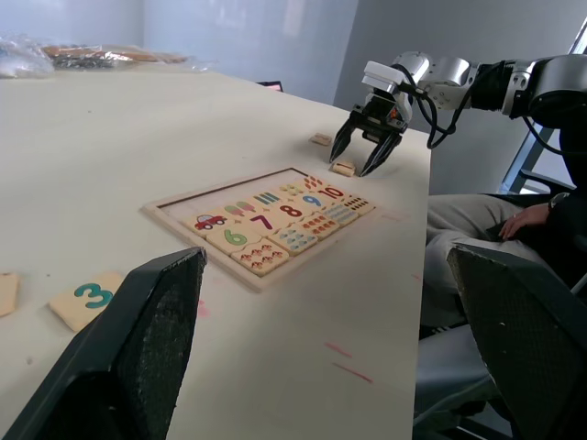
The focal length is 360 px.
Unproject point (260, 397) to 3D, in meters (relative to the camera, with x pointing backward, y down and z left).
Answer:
(-0.165, 0.082, 0.015)

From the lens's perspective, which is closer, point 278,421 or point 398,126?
point 278,421

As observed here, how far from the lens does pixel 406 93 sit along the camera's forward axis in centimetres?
45.1

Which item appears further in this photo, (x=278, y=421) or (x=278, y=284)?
(x=278, y=284)

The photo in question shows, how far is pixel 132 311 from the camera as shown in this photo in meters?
0.06

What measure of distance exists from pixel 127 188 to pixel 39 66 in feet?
1.25

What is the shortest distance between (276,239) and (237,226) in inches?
1.28

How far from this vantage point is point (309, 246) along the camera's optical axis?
28.1 centimetres

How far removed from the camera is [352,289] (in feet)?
0.82

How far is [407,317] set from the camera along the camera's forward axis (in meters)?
0.24

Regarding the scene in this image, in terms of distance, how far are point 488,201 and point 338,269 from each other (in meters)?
0.97

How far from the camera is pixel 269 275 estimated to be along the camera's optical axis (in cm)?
24.2

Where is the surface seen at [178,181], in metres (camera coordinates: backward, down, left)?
(-0.334, -0.035, 0.106)

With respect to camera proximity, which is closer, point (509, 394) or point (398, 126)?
point (509, 394)

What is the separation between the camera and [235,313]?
0.21 meters

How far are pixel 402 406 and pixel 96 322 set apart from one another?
0.539ft

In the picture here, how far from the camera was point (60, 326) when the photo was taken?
17.3 cm

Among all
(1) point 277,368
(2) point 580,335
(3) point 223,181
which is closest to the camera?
(2) point 580,335

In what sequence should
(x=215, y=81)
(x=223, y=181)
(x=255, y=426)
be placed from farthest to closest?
(x=215, y=81) > (x=223, y=181) > (x=255, y=426)

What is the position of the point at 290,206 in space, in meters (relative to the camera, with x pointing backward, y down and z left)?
(-0.331, -0.011, 0.003)

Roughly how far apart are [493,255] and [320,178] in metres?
0.34

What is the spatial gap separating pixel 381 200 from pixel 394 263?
0.12 metres

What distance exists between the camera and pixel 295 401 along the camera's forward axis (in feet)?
0.55
